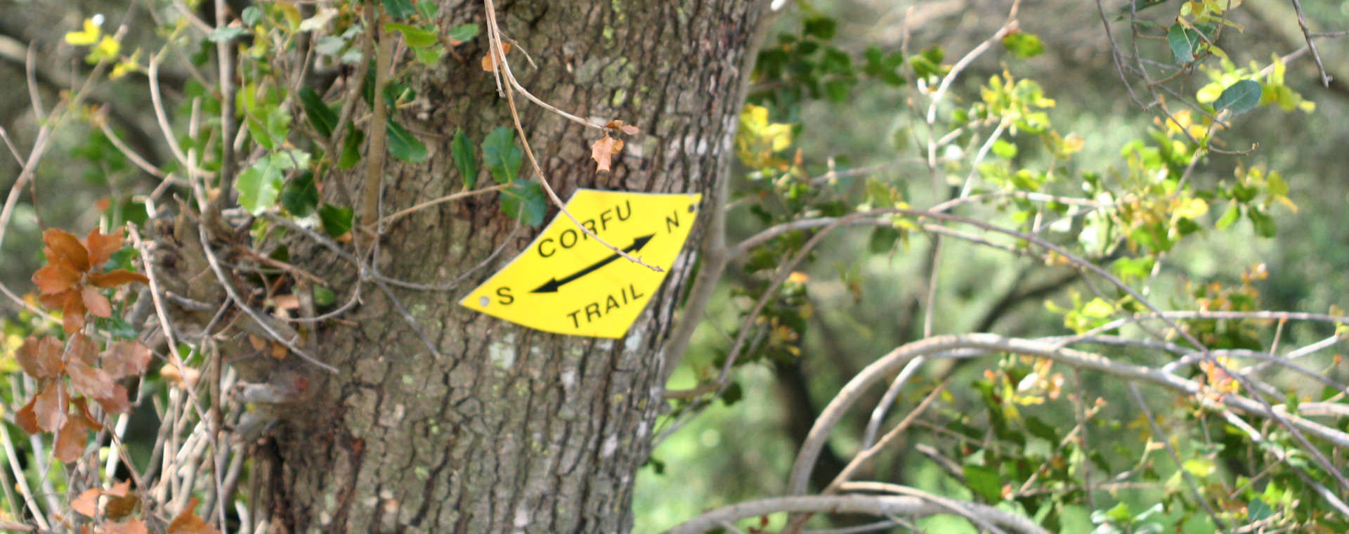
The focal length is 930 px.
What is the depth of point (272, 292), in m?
0.653
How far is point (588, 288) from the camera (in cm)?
64.9
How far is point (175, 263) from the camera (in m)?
0.614
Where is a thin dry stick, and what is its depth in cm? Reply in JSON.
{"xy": [441, 201], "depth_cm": 61.2}
